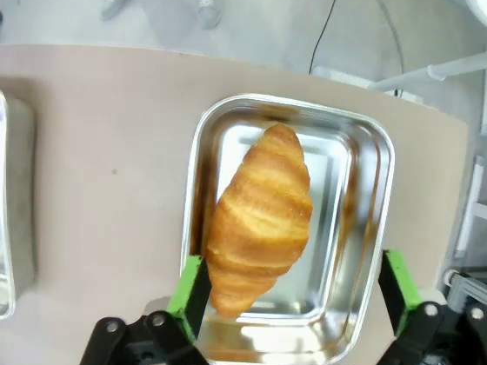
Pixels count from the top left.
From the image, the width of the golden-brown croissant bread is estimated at 0.06 m.
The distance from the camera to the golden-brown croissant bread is 0.19 m.
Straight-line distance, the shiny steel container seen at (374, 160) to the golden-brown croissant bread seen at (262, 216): 0.09 m.
